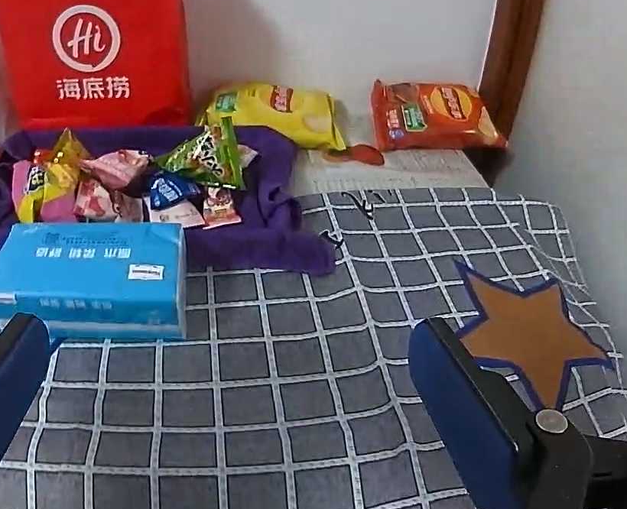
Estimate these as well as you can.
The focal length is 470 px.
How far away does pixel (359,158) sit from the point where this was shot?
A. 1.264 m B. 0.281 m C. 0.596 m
C
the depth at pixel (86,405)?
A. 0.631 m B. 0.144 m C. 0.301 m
C
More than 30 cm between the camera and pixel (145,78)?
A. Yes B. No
A
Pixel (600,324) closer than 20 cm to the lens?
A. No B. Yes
A
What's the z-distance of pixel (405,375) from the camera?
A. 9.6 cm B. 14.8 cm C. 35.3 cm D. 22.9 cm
C
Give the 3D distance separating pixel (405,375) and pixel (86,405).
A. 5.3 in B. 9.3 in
B
